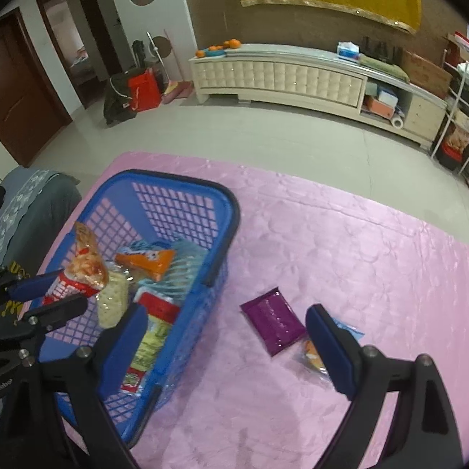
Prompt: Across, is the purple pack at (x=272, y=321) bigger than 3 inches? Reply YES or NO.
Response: NO

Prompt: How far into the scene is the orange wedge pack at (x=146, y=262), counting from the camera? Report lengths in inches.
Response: 8.8

